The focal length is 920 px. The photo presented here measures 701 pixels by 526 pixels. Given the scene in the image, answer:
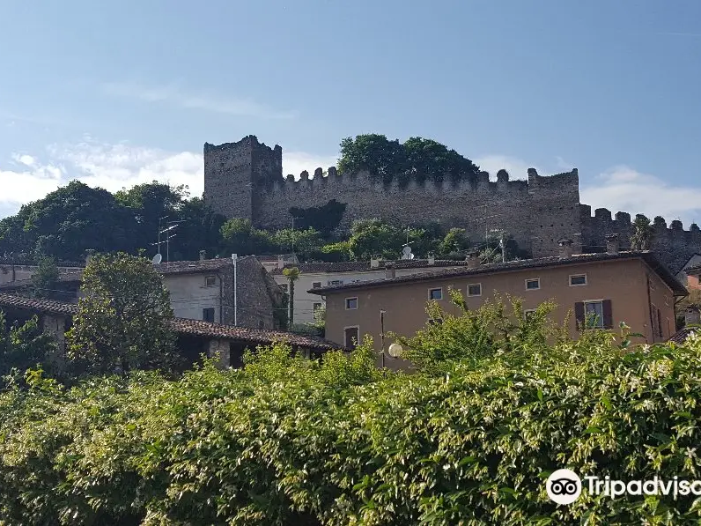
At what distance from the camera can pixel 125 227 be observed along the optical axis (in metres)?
72.4

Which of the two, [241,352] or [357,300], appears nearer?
[241,352]

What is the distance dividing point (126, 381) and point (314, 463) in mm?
8931

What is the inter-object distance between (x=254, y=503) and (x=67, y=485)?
12.0 ft

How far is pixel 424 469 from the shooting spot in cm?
874

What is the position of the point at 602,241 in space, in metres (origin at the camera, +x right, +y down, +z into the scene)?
(20.29, -1.70, 74.06)

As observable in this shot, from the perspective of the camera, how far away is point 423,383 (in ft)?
31.7

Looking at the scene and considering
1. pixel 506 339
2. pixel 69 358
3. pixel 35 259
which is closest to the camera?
pixel 506 339

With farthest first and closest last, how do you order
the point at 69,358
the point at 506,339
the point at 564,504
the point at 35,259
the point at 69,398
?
the point at 35,259 → the point at 69,358 → the point at 506,339 → the point at 69,398 → the point at 564,504

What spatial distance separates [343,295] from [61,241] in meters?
39.4

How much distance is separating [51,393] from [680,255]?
66.4m

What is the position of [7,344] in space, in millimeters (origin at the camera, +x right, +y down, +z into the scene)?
(-9155, 2186, 24536)

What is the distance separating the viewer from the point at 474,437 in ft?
27.9

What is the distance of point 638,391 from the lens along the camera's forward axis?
25.0 feet

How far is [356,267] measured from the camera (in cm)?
5459

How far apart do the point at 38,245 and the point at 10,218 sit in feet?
24.6

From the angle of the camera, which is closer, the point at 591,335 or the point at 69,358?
the point at 591,335

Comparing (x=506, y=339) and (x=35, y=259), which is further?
(x=35, y=259)

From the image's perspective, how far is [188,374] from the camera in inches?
561

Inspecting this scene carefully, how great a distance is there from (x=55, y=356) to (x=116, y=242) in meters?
45.8

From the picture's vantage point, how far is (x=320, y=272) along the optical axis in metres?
54.6

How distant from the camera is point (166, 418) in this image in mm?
11478

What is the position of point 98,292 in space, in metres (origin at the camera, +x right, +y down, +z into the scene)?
(-7.46, 0.89, 27.18)
